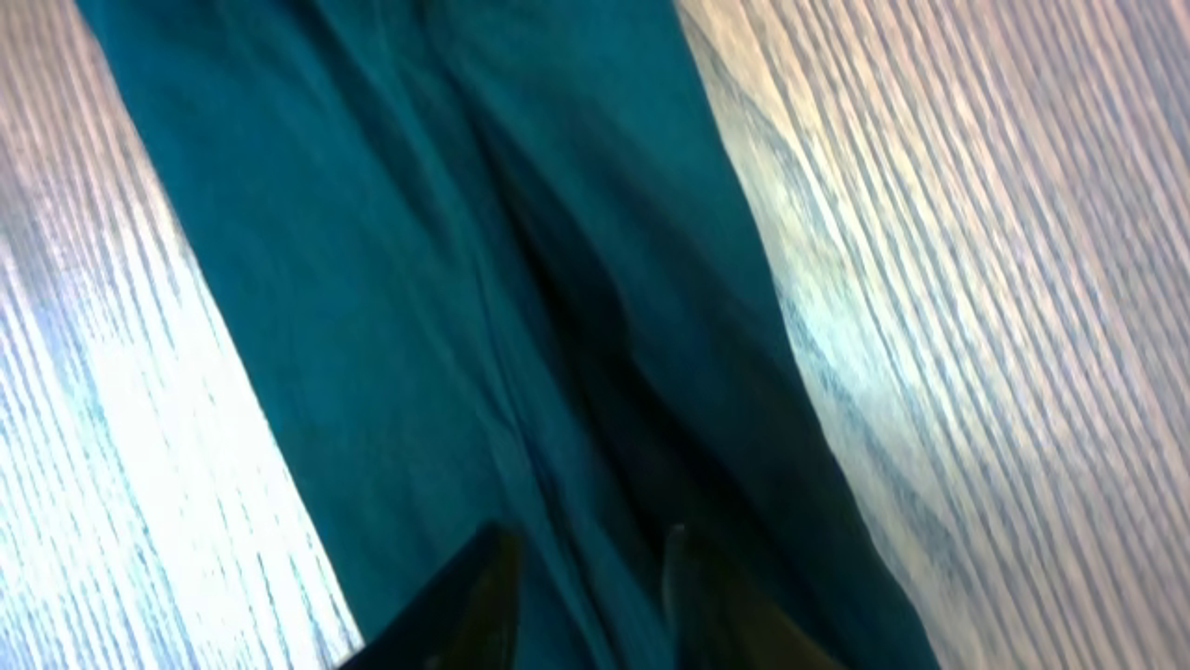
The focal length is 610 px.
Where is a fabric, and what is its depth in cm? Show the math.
Location: (443, 168)
Opposite edges: (271, 427), (756, 232)
Span in pixels = √((756 − 271)² + (427 − 232)²) = 523 px
True span ≈ 13.3 cm
Depth = focal length × true span ÷ span in pixels = 610 × 13.3 ÷ 523 = 15.5 cm
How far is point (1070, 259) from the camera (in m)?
0.14
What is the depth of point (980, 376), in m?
0.14
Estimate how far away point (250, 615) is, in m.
0.16
